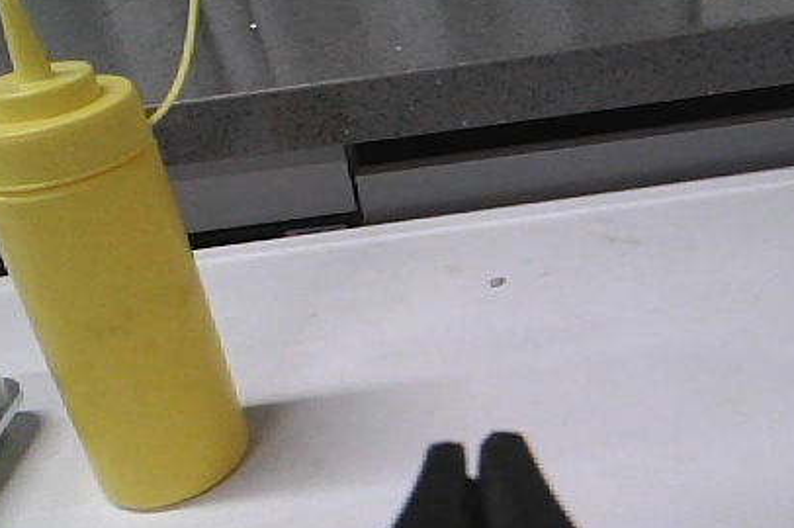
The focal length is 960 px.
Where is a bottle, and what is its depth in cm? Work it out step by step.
Location: (61, 151)
Edges: (10, 275), (178, 217)
Apparent span = √((178 − 10)² + (275 − 217)²) = 178 px
True span ≈ 5.9 cm
Distance = focal length × true span / apparent span = 960 × 5.9 / 178 = 31.8 cm
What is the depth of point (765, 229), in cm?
52.2
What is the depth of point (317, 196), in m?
0.602
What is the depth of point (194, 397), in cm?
37.2
